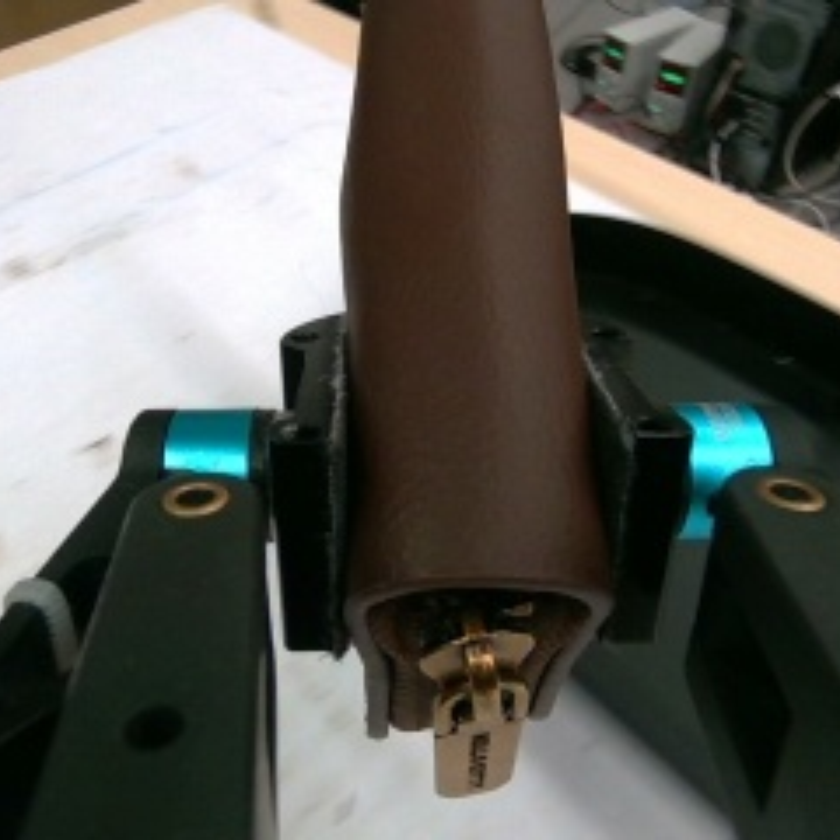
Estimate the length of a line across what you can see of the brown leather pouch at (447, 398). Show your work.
Actual size ≈ 3.0 cm
Edge pixels: (353, 399), (587, 397)
Size in pixels = sqrt((587 - 353)^2 + (399 - 397)^2) = 234 px
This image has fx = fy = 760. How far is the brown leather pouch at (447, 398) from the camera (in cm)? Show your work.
Depth = focal length * actual size / size in pixels = 760 * 3.0 / 234 = 9.7 cm
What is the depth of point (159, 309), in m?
0.32
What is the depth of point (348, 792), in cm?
19.4
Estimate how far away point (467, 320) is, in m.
0.10
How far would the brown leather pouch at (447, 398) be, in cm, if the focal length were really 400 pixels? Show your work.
Depth = focal length * actual size / size in pixels = 400 * 3.0 / 234 = 5.1 cm
